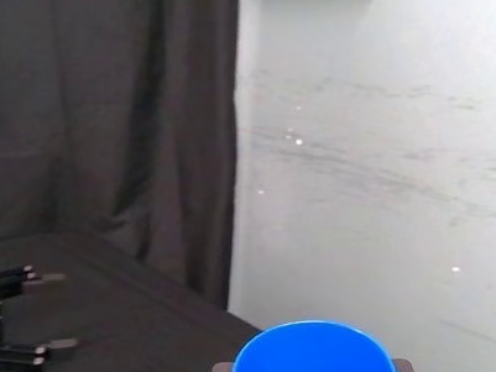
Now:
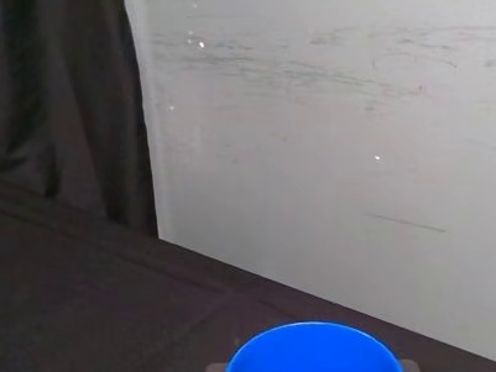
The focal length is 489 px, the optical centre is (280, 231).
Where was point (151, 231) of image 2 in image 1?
[224, 303]
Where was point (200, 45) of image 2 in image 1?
[298, 142]
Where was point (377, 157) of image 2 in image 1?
[456, 269]
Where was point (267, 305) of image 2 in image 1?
out of view
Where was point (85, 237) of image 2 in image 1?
[183, 313]
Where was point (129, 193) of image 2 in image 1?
[209, 264]
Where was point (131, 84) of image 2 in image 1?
[229, 168]
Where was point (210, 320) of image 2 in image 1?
out of view
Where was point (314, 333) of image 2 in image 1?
moved
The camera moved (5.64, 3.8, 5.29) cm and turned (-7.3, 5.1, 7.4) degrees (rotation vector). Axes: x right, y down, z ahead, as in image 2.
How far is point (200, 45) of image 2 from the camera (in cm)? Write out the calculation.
In image 1: (298, 142)
Lens distortion: small
Without the rotation = (298, 142) rotated by (7.3, -5.1, -7.4) degrees = (238, 77)
Disparity in x = 238 - 200 = 38 px
Pixels from centre = 238 - 280 = -42 px
Depth = (focal length * move right - pixels from centre * move ahead) / disparity = (489 * 5.64 - (-42) * 5.29) / 38 = (2757.96 - (-222.18)) / 38 = 2980.14 / 38 = 78.4 cm
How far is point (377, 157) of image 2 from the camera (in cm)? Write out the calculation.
In image 1: (456, 269)
Lens distortion: small
Without the rotation = (456, 269) rotated by (7.3, -5.1, -7.4) degrees = (408, 187)
Disparity in x = 408 - 377 = 31 px
Pixels from centre = 408 - 280 = 128 px
Depth = (focal length * move right - pixels from centre * move ahead) / disparity = (489 * 5.64 - 128 * 5.29) / 31 = (2757.96 - 677.12) / 31 = 2080.84 / 31 = 67.1 cm
